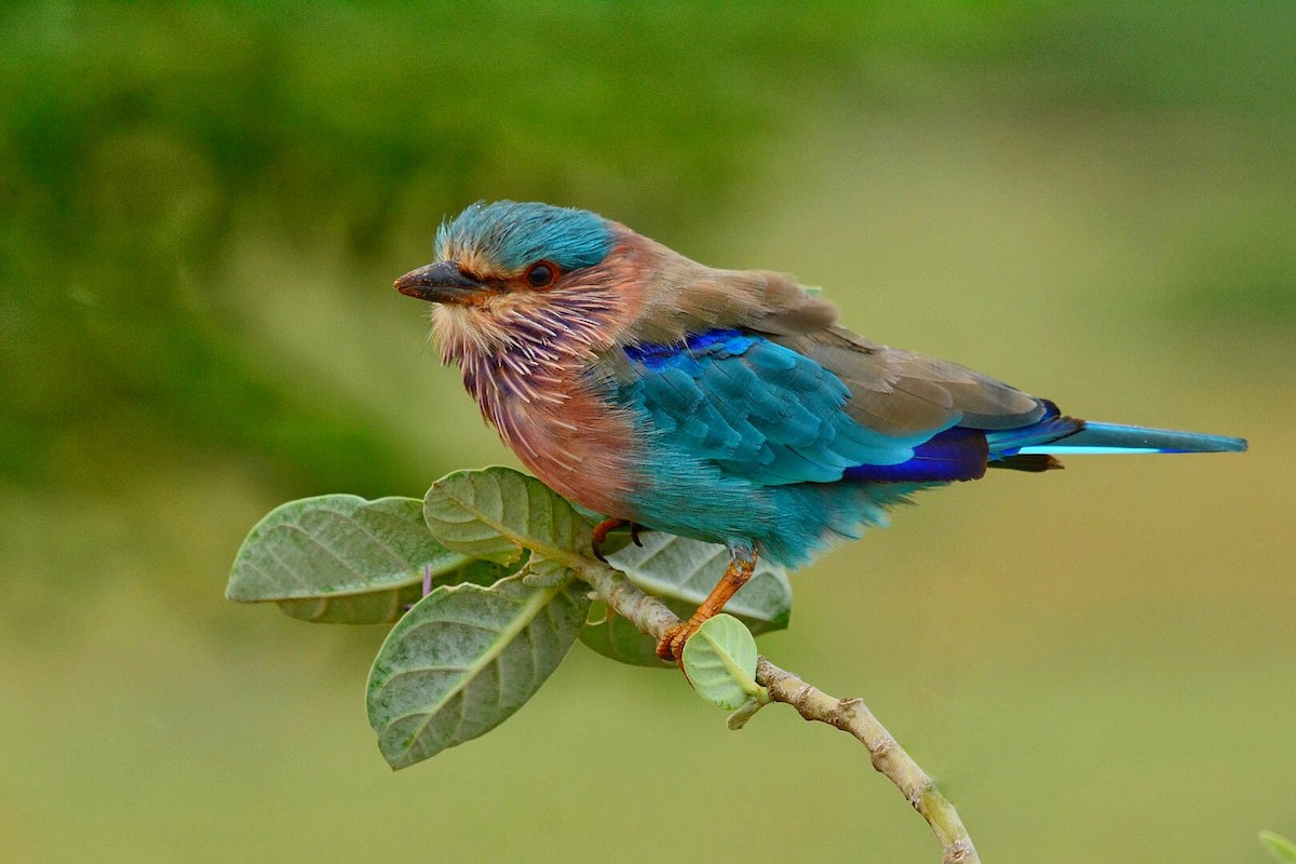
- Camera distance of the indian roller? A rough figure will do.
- ~69 cm.
